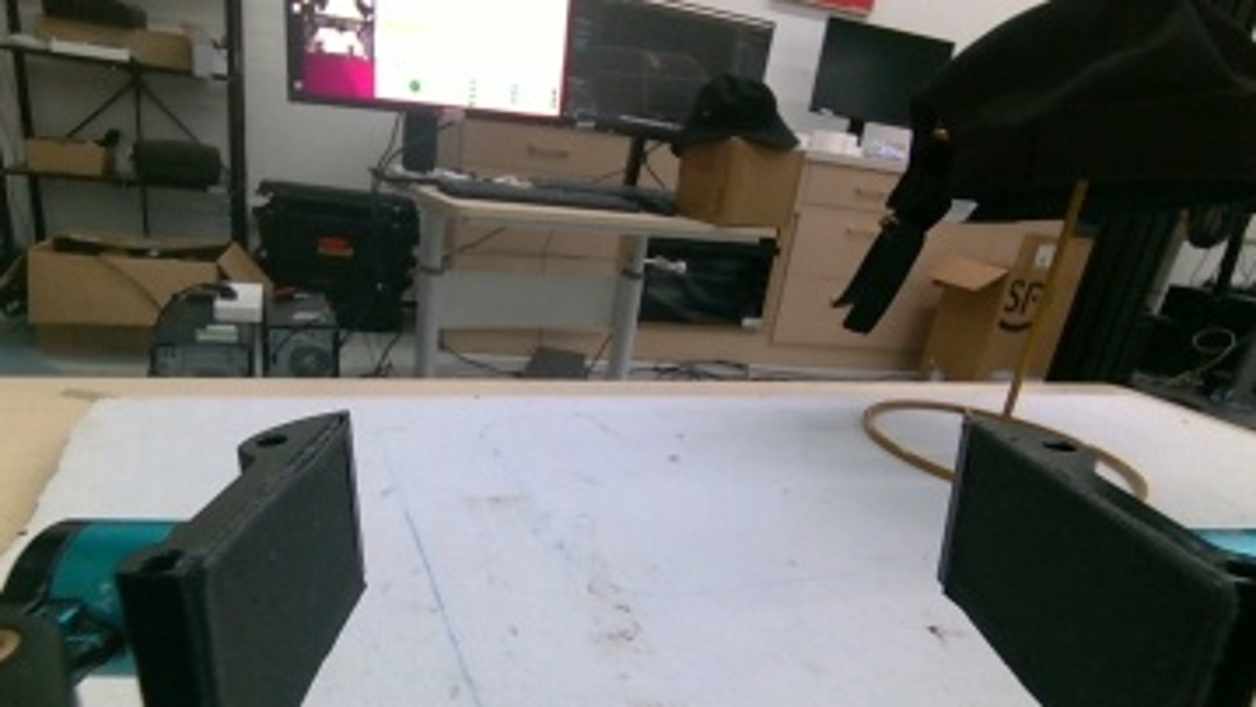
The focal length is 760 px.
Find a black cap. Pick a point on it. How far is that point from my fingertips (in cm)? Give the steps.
Where the fingertips would meet: at (646, 462), depth ≈ 11.2 cm
Black cap: at (732, 113), depth ≈ 162.3 cm
Ahead = object depth − fingertip depth = 162.3 − 11.2 = 151.1 cm
Right of the fingertips ≈ 33.0 cm
Down from the fingertips ≈ -65.7 cm
Distance = √(ahead² + right² + down²) = √(151.1² + 33.0² + (-65.7)²) = 168.0 cm
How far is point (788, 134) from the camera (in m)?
1.698
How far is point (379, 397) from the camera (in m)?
0.410
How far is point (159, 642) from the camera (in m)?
0.064
